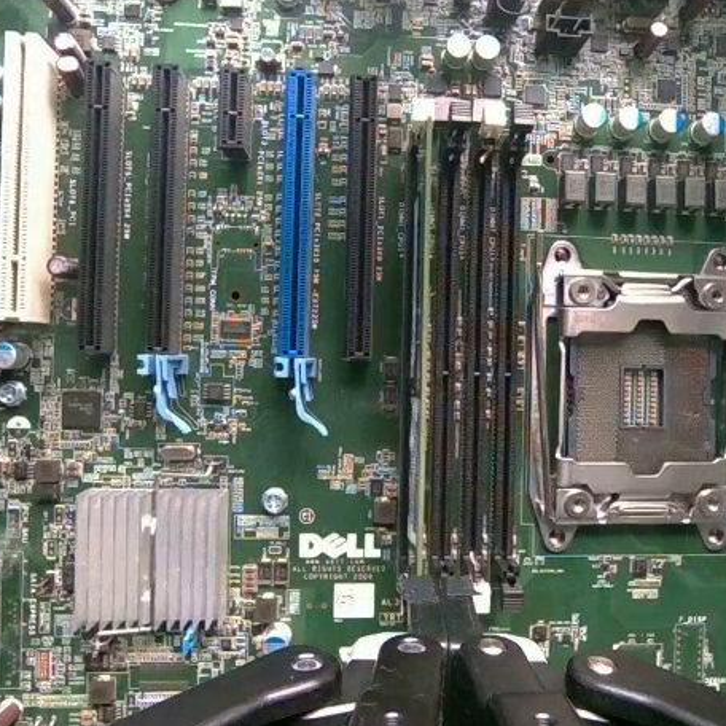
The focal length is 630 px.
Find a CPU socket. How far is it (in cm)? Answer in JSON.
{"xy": [640, 381], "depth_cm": 21.1}
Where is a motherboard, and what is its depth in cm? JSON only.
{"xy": [365, 287], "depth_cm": 20.2}
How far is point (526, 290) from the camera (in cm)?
20.9
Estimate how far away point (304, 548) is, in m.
0.203
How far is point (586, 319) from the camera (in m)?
0.204
